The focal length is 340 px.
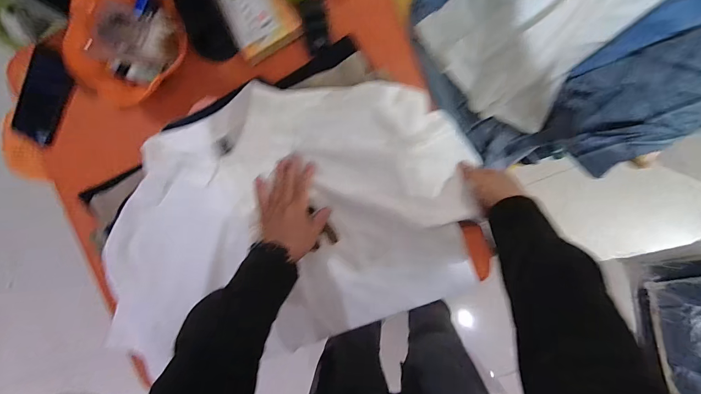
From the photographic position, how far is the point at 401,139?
19.24 inches

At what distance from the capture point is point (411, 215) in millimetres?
497

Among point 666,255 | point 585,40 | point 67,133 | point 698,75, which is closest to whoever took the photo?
point 698,75

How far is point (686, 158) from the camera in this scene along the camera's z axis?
1176mm

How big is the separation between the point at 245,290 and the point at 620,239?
4.328 feet

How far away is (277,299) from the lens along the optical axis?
0.443 m

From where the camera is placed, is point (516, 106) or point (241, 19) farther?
point (516, 106)

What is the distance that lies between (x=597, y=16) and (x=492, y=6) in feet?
0.685

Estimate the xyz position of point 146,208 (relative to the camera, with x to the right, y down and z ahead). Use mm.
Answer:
(-327, 20, 530)

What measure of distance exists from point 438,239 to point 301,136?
0.831ft

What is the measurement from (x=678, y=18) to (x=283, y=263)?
1.863ft

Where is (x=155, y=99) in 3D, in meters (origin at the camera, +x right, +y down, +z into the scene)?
(-0.325, -0.161, 0.556)

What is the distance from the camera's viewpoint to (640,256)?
1.200 meters

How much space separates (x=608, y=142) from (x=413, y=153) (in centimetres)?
28.6

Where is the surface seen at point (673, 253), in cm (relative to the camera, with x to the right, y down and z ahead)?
(104.9, 18.9, 116.2)

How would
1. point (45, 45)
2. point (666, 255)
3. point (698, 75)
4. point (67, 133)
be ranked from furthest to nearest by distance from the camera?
1. point (666, 255)
2. point (45, 45)
3. point (67, 133)
4. point (698, 75)

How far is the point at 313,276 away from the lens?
1.720 ft

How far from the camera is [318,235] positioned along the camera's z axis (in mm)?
518

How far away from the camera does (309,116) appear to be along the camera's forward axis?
1.648 feet

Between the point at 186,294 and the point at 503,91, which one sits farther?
the point at 503,91

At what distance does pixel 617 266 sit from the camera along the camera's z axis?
45.77 inches

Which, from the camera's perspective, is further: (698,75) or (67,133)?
(67,133)

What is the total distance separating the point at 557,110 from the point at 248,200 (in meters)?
0.559
